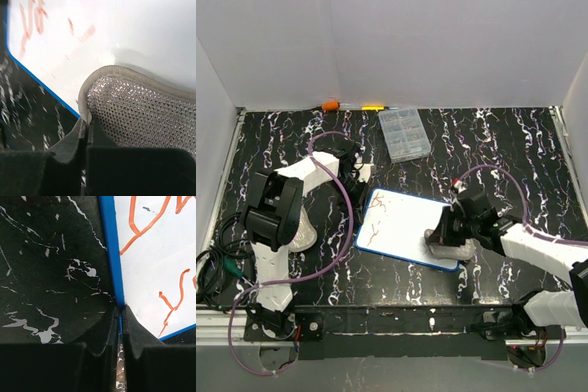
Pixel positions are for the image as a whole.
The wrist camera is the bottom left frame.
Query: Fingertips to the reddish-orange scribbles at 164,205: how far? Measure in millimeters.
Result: 78
